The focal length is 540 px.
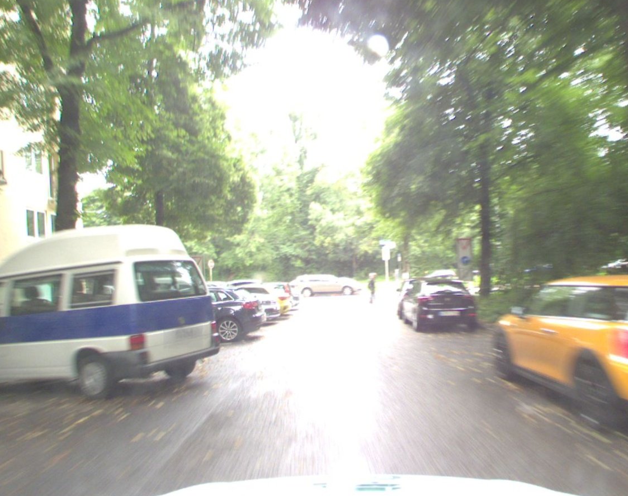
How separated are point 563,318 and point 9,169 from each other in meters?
22.7

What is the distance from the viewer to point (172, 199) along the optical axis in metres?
22.8

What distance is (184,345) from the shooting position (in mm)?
7814

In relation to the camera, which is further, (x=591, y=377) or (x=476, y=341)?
(x=476, y=341)

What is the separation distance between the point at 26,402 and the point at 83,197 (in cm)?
859

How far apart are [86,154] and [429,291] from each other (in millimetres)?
10133

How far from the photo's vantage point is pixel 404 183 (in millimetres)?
19892

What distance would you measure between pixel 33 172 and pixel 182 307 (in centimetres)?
2392

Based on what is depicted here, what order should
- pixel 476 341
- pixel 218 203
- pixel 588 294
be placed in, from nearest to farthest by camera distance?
pixel 588 294 → pixel 476 341 → pixel 218 203

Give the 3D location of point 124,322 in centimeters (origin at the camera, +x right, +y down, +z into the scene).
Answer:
(-243, 96, 719)

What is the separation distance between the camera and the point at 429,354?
9.92 metres

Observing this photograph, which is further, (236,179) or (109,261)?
(236,179)

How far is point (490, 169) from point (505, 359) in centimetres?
1448

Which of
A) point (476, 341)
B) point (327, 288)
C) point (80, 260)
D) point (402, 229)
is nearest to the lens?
point (80, 260)

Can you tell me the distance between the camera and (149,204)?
25942 millimetres

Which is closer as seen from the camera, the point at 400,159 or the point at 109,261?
the point at 109,261

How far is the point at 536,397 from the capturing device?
618 cm

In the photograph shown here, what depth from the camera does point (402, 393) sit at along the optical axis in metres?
6.64

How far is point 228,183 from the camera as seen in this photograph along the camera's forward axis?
2095 cm

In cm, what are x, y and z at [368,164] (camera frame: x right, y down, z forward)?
(206, -302, 1991)

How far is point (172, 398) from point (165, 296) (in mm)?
1335

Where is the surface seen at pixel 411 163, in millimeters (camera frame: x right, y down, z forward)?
(3596, -3030, 19628)

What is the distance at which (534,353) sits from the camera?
246 inches
